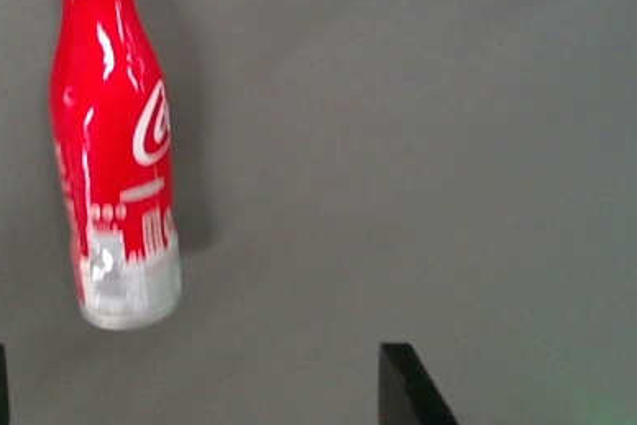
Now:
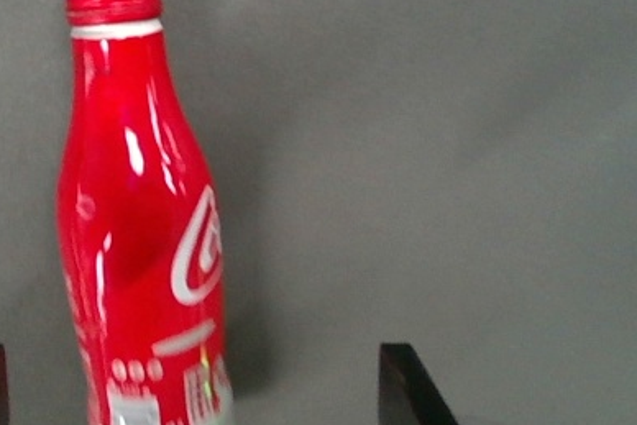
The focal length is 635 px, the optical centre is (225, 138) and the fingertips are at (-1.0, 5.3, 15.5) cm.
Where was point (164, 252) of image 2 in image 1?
[128, 125]
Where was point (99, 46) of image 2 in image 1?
out of view
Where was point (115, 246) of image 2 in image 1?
[92, 122]
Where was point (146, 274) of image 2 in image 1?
[115, 142]
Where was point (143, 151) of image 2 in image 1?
[114, 52]
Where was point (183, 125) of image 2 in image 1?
[142, 35]
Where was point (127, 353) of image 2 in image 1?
[101, 199]
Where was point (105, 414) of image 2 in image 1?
[84, 247]
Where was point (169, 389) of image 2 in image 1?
[131, 226]
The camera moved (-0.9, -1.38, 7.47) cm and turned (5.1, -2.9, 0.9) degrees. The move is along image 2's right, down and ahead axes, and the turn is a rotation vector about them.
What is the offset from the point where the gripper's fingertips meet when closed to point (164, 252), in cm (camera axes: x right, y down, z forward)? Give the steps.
In image 1: (128, 125)
Lens distortion: small
Without the rotation = (128, 125) rotated by (-5.1, 2.9, -0.9) degrees = (161, 183)
Disparity in y = 183 - 252 = -69 px
Pixels from centre = 183 - 138 = 45 px
Depth = (focal length × move down - pixels from centre × move ahead) / disparity = (635 × (-1.38) - 45 × 7.47) / (-69) = (-876.3 - 336.15) / (-69) = -1212.45 / (-69) = 17.6 cm
Right of the camera = (x - centre x) × depth / focal length = (164 - 225) × 17.6 / 635 = -1.7 cm
Down from the camera = (y - centre y) × depth / focal length = (252 - 138) × 17.6 / 635 = 3.2 cm
From the fingertips = (right, down, depth) - fingertips = (-1.7, 3.2, 17.6) - (-1.0, 5.3, 15.5) = (-0.7, -2.1, 2.1) cm
Would the fingertips close on that exact spot? no
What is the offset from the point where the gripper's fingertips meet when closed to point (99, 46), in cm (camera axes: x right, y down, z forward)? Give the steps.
In image 1: out of view, so can't triangulate
Depth ≈ 16.9 cm
Right of the camera = (x - centre x) × depth / focal length = (99 - 225) × 16.9 / 635 = -3.4 cm
Down from the camera = (y - centre y) × depth / focal length = (46 - 138) × 16.9 / 635 = -2.4 cm
From the fingertips = (right, down, depth) - fingertips = (-3.4, -2.4, 16.9) - (-1.0, 5.3, 15.5) = (-2.4, -7.7, 1.4) cm
Would the fingertips close on that exact spot? no
